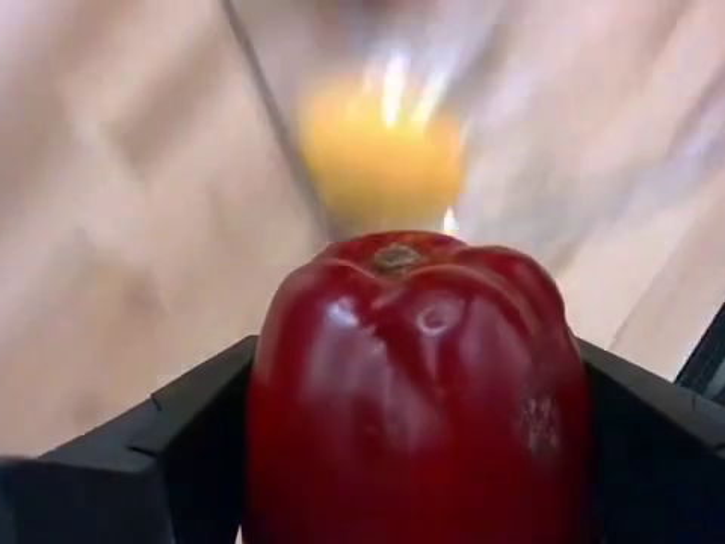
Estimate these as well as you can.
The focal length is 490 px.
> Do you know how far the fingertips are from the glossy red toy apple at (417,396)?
The fingertips are 0.042 m from the glossy red toy apple at (417,396).
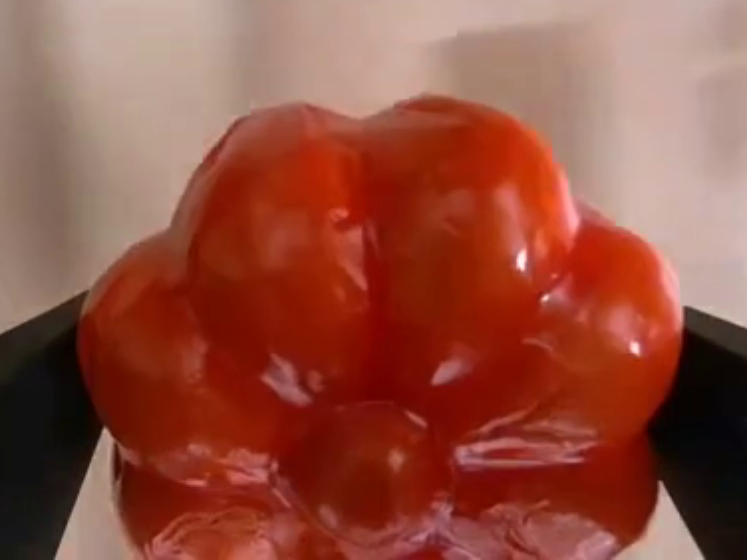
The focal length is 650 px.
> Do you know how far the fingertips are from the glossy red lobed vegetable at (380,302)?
The fingertips are 0.042 m from the glossy red lobed vegetable at (380,302).
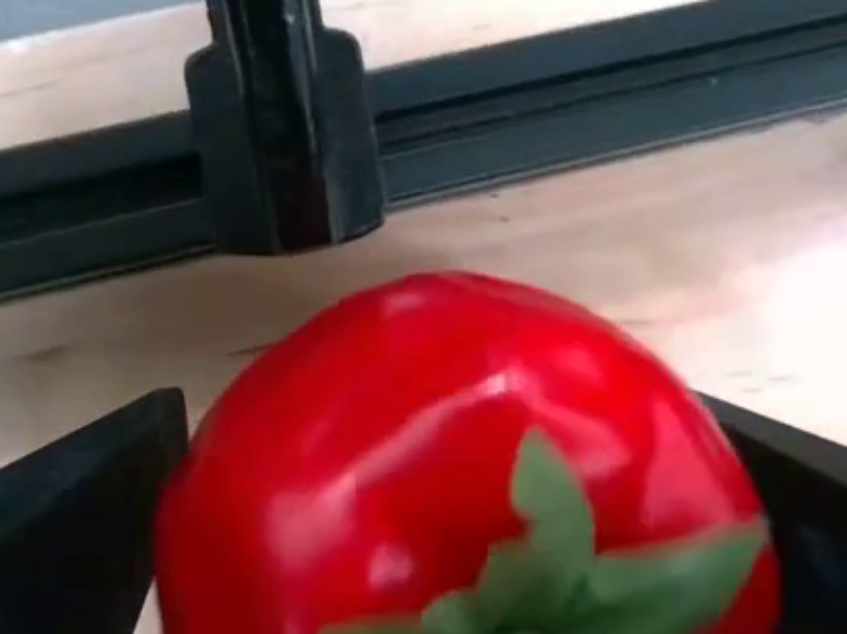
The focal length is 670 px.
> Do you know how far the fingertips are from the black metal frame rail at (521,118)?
The fingertips are 0.050 m from the black metal frame rail at (521,118).
